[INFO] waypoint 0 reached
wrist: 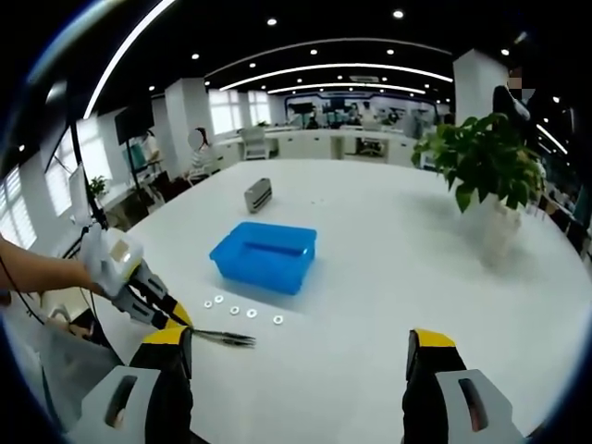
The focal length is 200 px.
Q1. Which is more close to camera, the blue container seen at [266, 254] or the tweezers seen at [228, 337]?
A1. tweezers

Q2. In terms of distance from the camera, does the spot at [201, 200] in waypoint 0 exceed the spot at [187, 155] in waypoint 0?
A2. no

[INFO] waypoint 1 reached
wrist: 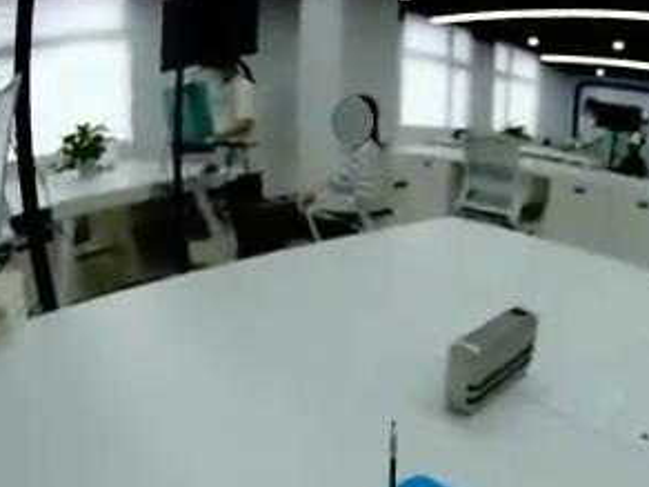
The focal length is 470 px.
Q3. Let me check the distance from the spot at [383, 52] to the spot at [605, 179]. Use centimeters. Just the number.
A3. 263

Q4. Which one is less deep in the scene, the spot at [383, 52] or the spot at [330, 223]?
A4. spot at [330, 223]

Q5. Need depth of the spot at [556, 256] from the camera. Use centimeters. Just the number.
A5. 85

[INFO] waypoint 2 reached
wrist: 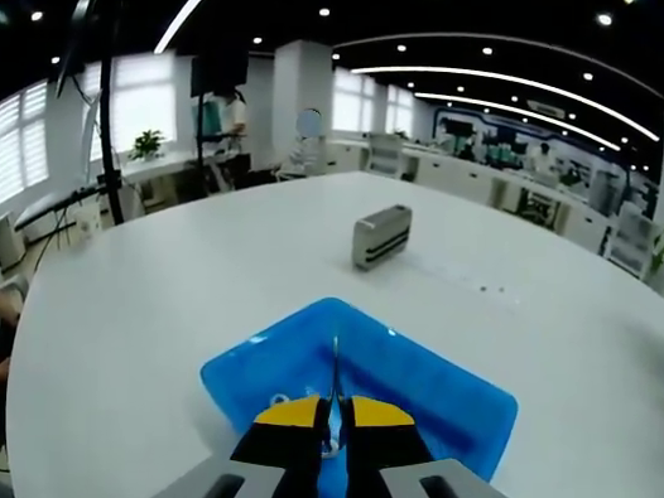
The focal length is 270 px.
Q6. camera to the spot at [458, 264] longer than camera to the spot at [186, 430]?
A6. yes

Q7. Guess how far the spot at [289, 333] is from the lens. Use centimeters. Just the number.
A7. 19

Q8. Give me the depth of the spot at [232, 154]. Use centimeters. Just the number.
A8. 204

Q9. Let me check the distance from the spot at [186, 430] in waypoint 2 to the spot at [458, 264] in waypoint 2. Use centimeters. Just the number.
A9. 42

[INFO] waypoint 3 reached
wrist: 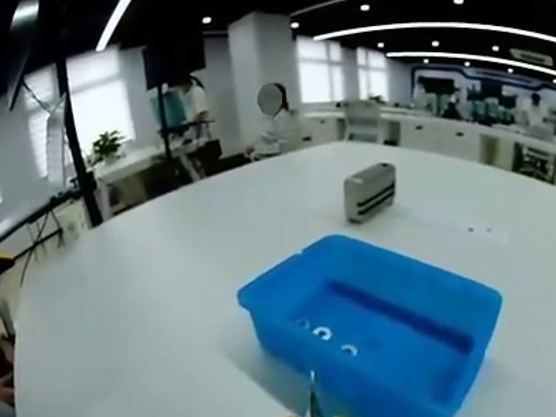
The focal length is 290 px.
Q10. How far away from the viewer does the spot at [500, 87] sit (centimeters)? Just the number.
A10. 382

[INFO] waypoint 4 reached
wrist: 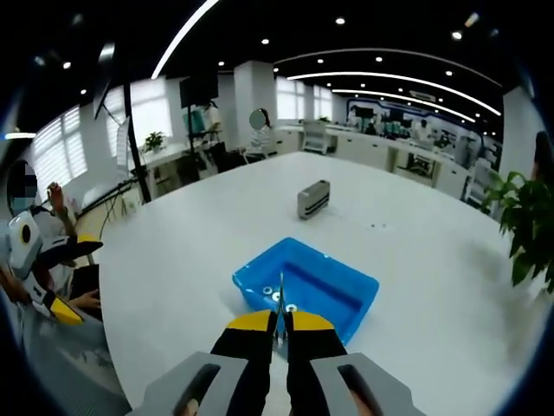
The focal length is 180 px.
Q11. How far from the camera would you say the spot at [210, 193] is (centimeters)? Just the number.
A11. 61

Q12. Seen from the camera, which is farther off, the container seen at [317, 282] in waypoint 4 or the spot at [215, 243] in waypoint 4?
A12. spot at [215, 243] in waypoint 4

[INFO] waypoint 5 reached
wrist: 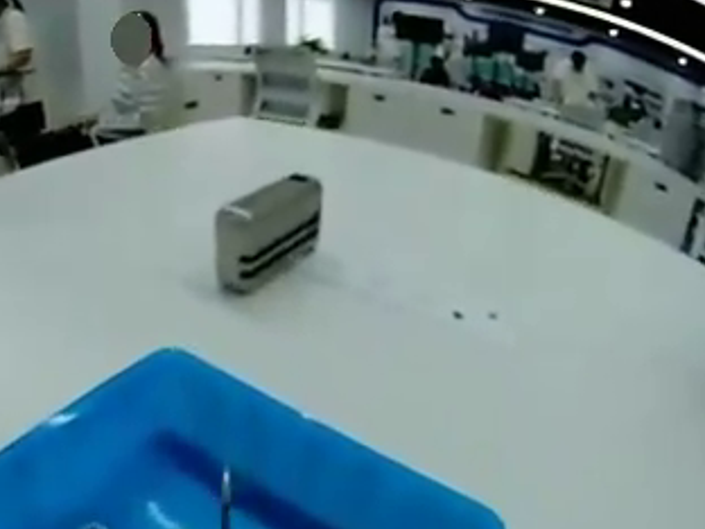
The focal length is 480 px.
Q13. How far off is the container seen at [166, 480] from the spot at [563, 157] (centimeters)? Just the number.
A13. 497

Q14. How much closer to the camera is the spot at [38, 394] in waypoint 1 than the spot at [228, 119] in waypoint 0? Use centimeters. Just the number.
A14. 443

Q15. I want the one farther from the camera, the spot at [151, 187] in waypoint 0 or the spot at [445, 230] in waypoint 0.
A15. spot at [151, 187] in waypoint 0

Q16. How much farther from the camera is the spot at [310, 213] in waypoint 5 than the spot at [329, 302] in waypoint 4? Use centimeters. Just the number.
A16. 16

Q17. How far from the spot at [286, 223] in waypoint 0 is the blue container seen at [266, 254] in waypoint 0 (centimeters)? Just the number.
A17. 13

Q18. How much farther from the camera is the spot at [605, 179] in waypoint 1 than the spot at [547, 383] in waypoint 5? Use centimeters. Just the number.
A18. 199

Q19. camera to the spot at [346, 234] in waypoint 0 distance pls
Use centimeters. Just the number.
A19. 43

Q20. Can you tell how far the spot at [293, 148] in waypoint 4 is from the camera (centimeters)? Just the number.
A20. 309

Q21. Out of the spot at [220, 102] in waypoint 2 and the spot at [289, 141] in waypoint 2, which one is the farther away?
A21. spot at [289, 141] in waypoint 2

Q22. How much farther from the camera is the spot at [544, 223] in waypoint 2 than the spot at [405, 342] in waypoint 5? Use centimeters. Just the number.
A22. 313

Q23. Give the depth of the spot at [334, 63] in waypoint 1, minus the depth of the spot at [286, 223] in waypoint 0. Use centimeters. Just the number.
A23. 353

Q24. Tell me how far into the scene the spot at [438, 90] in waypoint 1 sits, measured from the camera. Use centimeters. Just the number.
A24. 565

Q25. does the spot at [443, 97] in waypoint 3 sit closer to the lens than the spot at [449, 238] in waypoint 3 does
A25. no

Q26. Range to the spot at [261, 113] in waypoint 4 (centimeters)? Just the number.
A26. 196

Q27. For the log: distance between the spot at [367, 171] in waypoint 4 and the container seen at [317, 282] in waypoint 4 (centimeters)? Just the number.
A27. 72

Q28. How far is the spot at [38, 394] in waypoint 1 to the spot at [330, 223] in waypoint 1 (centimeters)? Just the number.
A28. 191

